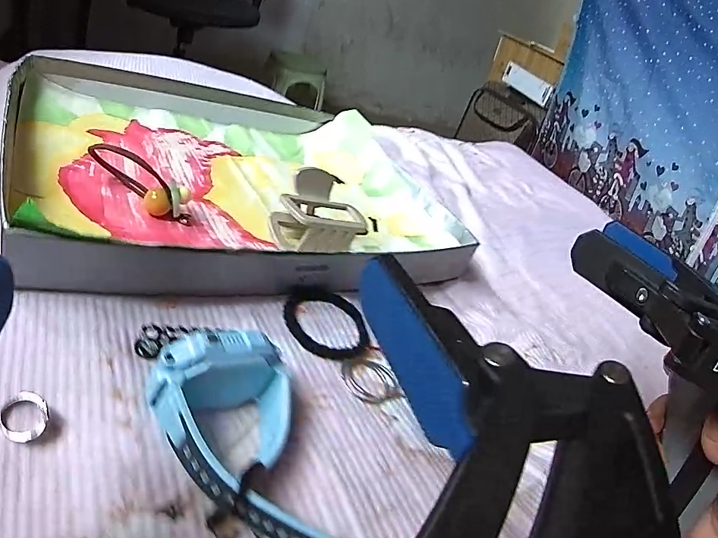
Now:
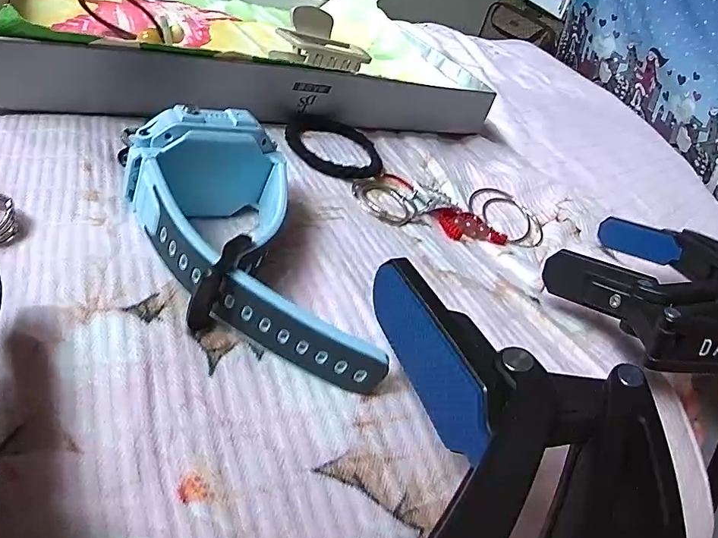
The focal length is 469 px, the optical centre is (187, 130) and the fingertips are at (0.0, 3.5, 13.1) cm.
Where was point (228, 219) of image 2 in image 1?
[233, 411]
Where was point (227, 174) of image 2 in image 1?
[237, 382]
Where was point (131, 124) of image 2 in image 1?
[146, 313]
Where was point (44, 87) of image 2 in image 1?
[63, 274]
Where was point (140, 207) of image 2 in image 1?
[164, 419]
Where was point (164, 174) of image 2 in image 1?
[188, 401]
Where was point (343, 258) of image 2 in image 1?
[331, 451]
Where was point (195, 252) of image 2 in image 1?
[215, 474]
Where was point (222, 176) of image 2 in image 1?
[232, 384]
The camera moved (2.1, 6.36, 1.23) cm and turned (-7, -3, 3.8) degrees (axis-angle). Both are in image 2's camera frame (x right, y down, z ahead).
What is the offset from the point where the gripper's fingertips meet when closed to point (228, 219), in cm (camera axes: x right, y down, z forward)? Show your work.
Match in image 1: (233, 411)
Lens distortion: too large to triangulate
Estimated depth ≈ 16.6 cm
Right of the camera = (x − centre x) × depth / focal length = (228 − 187) × 16.6 / 469 = 1.5 cm
Down from the camera = (y − centre y) × depth / focal length = (219 − 130) × 16.6 / 469 = 3.2 cm
Offset = (right, down, depth) − fingertips = (1.5, 3.2, 16.6) − (0.0, 3.5, 13.1) = (1.5, -0.3, 3.5) cm
Between the fingers? no
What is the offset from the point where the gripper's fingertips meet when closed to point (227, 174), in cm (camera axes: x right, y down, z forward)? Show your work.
Match in image 1: (237, 382)
Lens distortion: too large to triangulate
Estimated depth ≈ 16.2 cm
Right of the camera = (x − centre x) × depth / focal length = (227 − 187) × 16.2 / 469 = 1.4 cm
Down from the camera = (y − centre y) × depth / focal length = (174 − 130) × 16.2 / 469 = 1.5 cm
Offset = (right, down, depth) − fingertips = (1.4, 1.5, 16.2) − (0.0, 3.5, 13.1) = (1.4, -2.0, 3.1) cm
Between the fingers? no
